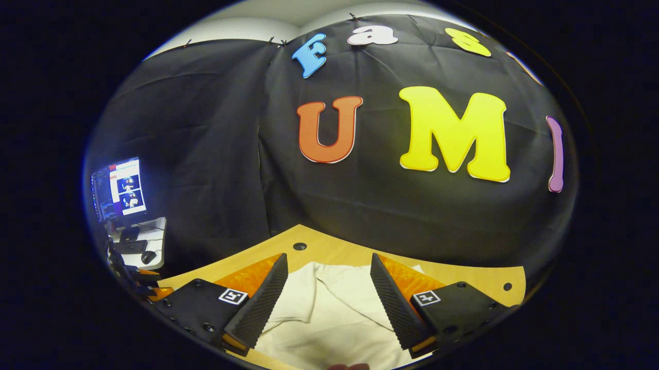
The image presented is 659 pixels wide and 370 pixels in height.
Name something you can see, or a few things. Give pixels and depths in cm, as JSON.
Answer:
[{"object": "garment", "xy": [329, 308], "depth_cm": 31.8}]

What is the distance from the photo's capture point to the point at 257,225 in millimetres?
877

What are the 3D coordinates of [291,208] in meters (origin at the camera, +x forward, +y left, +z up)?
(0.833, 0.201, -0.112)

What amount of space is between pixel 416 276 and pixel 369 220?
50.2 centimetres

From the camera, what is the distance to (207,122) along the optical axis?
0.588 meters

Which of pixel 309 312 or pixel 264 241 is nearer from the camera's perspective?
pixel 309 312

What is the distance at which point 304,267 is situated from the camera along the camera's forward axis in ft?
1.531

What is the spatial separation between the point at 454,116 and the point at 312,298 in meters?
0.698

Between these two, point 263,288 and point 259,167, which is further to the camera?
point 259,167

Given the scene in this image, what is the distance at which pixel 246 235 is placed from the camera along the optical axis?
832mm

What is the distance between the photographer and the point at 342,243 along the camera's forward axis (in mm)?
657

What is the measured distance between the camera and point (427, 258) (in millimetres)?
477

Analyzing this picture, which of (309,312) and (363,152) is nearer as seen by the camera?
(309,312)

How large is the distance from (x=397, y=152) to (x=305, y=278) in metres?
0.522

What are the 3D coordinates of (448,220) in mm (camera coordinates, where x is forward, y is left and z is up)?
(417, -373, -113)

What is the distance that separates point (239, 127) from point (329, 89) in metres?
0.493

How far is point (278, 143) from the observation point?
75.7 cm

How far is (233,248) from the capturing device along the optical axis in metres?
0.786
